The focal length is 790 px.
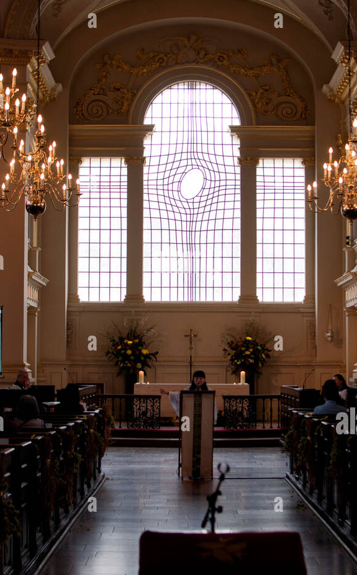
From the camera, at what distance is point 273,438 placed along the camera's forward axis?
14.6m

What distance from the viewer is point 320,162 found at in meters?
18.4

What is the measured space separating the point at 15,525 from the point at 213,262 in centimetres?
1457

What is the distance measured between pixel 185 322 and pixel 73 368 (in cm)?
280

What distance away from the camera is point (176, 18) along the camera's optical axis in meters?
18.8

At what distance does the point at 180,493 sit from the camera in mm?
9189

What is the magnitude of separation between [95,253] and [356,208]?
9626mm

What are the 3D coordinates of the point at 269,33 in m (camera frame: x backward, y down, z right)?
(-18.73, -5.99, 2.15)

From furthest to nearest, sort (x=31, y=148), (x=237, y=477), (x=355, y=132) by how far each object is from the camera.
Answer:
(x=31, y=148)
(x=355, y=132)
(x=237, y=477)

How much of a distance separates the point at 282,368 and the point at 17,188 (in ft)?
23.4

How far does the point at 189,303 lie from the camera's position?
1868 cm

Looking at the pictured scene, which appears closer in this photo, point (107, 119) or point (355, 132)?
point (355, 132)

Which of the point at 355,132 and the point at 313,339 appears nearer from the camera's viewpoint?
the point at 355,132

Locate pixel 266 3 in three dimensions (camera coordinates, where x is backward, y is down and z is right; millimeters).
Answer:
(-18519, -6627, 2055)

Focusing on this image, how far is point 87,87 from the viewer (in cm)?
1913

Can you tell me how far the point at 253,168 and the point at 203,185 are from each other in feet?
4.15

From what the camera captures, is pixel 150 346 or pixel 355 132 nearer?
pixel 355 132

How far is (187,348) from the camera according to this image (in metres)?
18.4

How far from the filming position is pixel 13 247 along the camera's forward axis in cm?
1526

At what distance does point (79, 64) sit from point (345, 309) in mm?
8533

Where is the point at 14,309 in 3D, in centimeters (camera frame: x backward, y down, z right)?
(-1512, 43, -312)

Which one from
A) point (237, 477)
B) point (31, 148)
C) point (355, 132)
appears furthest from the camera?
point (31, 148)

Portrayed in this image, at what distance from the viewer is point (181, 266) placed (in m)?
19.2
